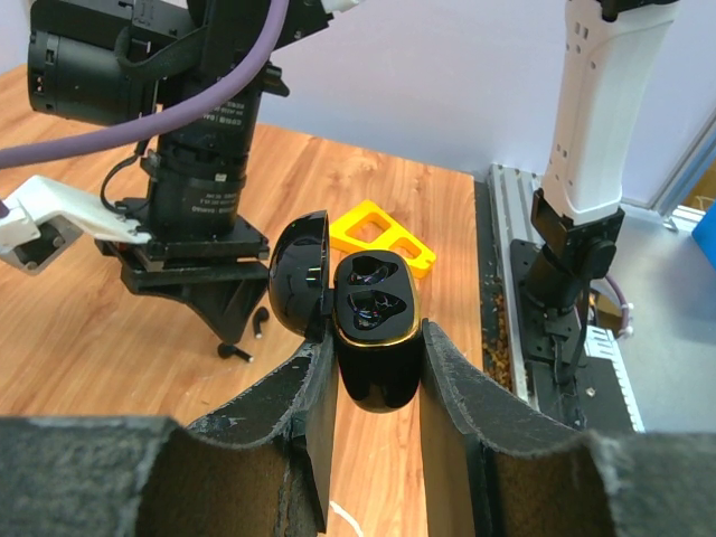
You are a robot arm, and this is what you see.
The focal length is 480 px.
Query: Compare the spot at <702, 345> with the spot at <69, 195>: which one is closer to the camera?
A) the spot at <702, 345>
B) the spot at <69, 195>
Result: B) the spot at <69, 195>
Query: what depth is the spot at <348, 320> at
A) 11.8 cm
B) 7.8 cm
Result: A) 11.8 cm
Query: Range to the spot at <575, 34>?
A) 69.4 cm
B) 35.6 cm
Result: B) 35.6 cm
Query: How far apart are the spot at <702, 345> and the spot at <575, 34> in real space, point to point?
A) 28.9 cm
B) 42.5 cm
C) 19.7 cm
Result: B) 42.5 cm
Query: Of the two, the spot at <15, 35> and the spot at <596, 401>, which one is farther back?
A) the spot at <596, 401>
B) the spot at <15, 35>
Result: B) the spot at <15, 35>
